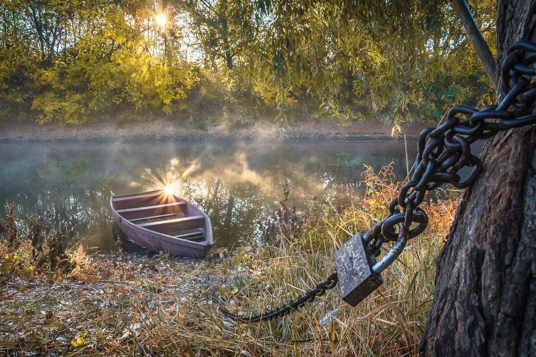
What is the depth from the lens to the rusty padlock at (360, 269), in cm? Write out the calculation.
Edges: (342, 245), (368, 295)
True size parallel to the image plane ≈ 19.5 cm
Size in the image = √((368 − 342)² + (295 − 245)²) = 56 px
Focal length ≈ 320 px
Distance = focal length × true size ÷ size in the image = 320 × 19.5 ÷ 56 = 111.4 cm
